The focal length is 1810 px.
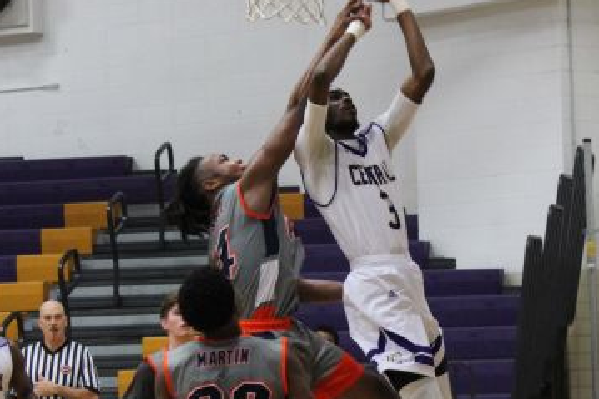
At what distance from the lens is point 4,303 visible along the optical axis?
15.4 metres

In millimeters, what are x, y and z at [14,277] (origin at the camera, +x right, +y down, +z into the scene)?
(-2473, 680, 15685)

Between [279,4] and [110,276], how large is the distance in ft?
9.12

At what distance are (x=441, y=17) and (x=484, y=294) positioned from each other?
7.42ft

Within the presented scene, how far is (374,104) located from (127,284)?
2.64 metres

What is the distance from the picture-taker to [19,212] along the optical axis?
1633 centimetres

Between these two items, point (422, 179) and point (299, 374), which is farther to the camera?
point (422, 179)

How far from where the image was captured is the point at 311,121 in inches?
324

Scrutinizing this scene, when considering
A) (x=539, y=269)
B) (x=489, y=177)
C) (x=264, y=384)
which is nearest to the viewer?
(x=264, y=384)

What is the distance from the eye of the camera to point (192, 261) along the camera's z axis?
50.3 feet

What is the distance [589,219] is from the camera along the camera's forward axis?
530 inches

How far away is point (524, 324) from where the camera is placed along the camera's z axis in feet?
37.8

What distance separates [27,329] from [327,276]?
265 cm

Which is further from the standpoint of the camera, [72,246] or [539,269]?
[72,246]

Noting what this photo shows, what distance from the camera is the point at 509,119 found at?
1416 cm

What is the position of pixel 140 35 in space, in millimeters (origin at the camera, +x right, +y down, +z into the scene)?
(-1490, -1538, 17022)

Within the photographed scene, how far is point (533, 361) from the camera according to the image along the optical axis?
11.8m

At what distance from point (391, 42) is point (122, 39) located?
2.81 meters

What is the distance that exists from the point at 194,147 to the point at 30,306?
7.63 ft

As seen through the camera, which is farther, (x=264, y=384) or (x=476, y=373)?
(x=476, y=373)

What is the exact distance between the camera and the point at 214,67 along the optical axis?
1666 cm

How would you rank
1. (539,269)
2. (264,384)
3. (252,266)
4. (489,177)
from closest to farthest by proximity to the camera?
(264,384) → (252,266) → (539,269) → (489,177)

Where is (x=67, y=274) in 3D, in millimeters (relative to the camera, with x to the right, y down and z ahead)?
(-2020, 654, 15769)
